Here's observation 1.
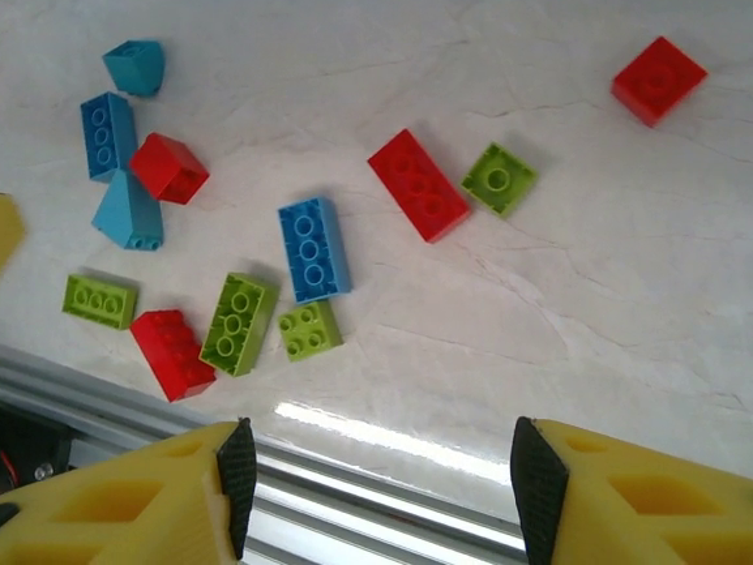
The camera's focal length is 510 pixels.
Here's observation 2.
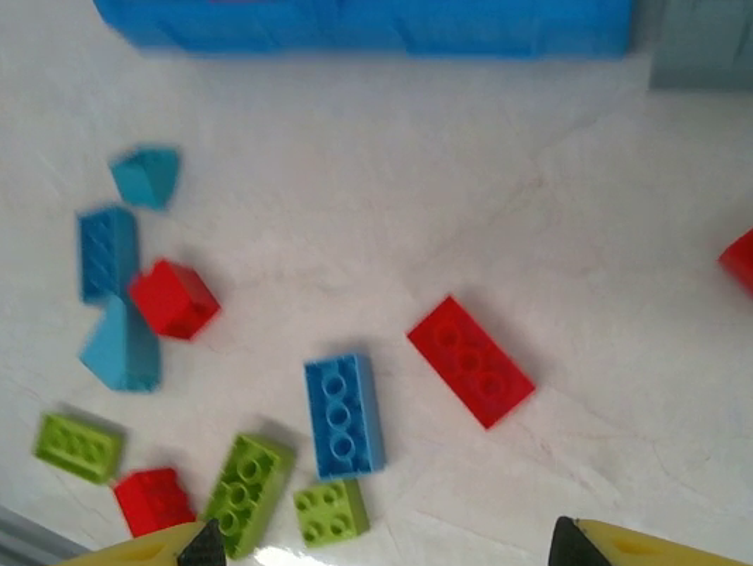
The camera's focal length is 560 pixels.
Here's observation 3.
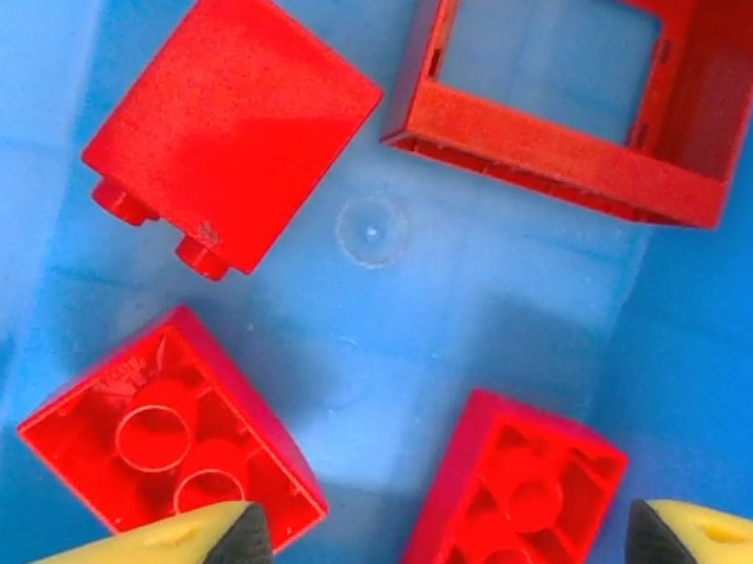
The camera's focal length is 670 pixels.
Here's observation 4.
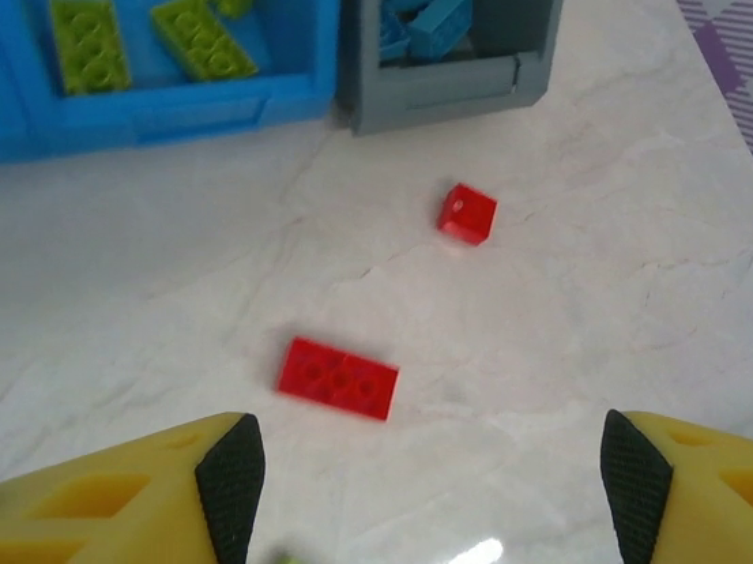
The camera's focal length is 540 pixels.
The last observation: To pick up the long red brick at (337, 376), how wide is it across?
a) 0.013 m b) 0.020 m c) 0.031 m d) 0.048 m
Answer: c
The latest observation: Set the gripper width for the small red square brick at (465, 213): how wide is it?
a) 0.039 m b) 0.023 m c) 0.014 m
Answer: a
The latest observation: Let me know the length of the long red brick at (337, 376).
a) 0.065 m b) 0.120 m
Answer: a
